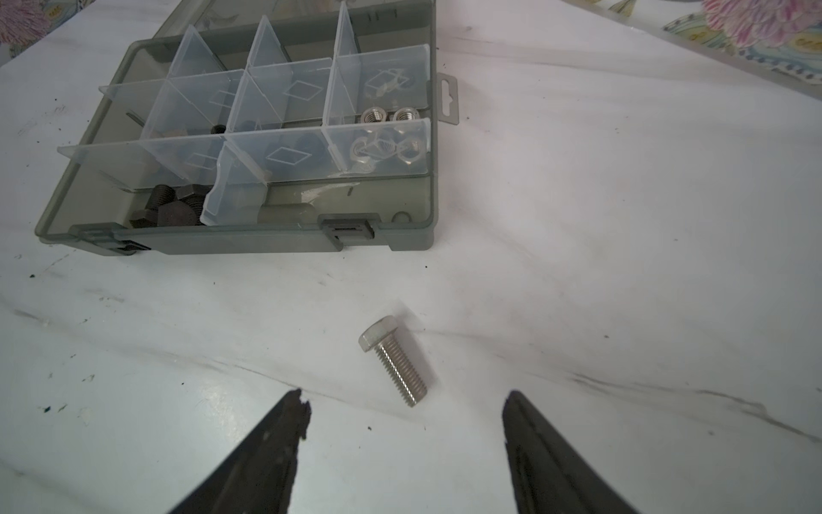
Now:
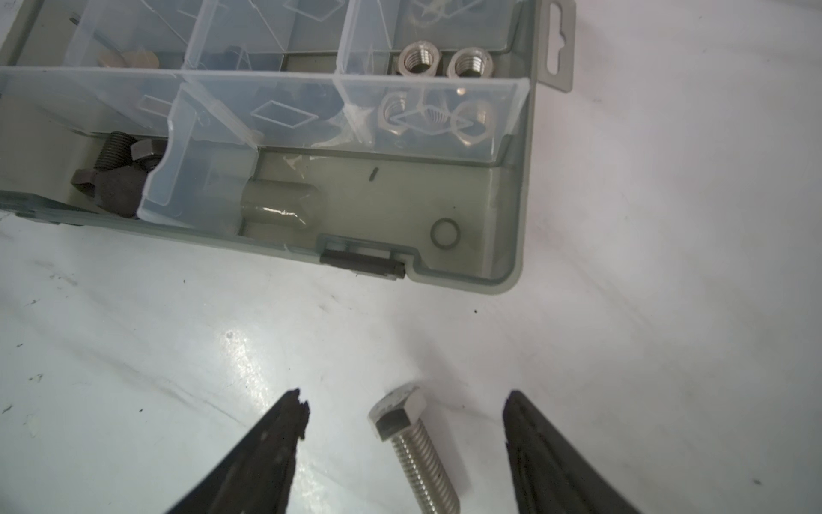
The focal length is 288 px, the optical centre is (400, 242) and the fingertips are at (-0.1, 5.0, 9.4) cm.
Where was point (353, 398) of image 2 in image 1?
[346, 339]
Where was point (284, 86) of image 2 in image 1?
[291, 137]
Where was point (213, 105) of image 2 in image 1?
[241, 154]
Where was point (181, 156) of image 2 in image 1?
[224, 184]
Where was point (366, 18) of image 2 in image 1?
[338, 95]
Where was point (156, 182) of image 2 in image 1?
[210, 199]
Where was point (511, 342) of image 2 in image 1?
[450, 281]
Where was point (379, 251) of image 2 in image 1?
[356, 216]
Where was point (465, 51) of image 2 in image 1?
[401, 110]
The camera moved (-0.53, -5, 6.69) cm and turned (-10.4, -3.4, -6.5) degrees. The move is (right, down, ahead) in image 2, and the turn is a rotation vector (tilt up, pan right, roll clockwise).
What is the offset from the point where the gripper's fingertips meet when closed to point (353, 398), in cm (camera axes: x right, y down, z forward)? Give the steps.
Same point in image 1: (346, 339)
Lens distortion: small
Without the rotation = (346, 339) rotated by (10.4, 3.4, 6.5) degrees = (358, 278)
Shift in y = 278 - 398 = -120 px
Pixels from centre = 278 - 242 = 36 px
Depth = (focal length × move down - pixels from centre × move ahead) / shift = (288 × (-5) - 36 × 6.69) / (-120) = (-1440 - 240.84) / (-120) = -1680.84 / (-120) = 14.0 cm
Right of the camera ≈ -2.3 cm
Down from the camera ≈ 7.1 cm
From the fingertips = (right, down, depth) - fingertips = (-2.3, 7.1, 14.0) - (-0.1, 5.0, 9.4) = (-2.2, 2.1, 4.6) cm
Between the fingers? no
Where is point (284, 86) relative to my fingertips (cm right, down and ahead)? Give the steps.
Same point in image 1: (291, 137)
Lens distortion: small
Without the rotation = (291, 137) rotated by (10.4, 3.4, 6.5) degrees = (318, 64)
Shift in x = 318 - 284 = 34 px
Pixels from centre = 318 - 400 = -82 px
Depth = (focal length × move right - pixels from centre × move ahead) / shift = (288 × (-0.53) - (-82) × 6.69) / 34 = (-152.64 - (-548.58)) / 34 = 395.94 / 34 = 11.6 cm
Right of the camera ≈ -4.6 cm
Down from the camera ≈ -5.9 cm
From the fingertips = (right, down, depth) - fingertips = (-4.6, -5.9, 11.6) - (-0.1, 5.0, 9.4) = (-4.5, -10.9, 2.2) cm
Between the fingers? no
